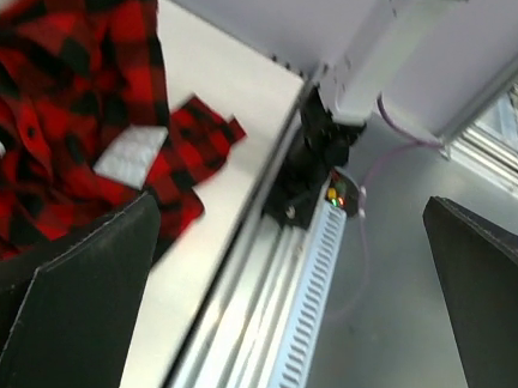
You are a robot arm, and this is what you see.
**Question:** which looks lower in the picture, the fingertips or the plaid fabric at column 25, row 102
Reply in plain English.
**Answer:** The fingertips are lower in the picture.

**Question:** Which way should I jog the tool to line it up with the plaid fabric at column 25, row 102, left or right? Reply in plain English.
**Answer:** Looks like left.

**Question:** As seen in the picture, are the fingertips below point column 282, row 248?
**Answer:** No.

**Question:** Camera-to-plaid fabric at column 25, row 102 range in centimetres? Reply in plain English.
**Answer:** 43.8 cm or so.

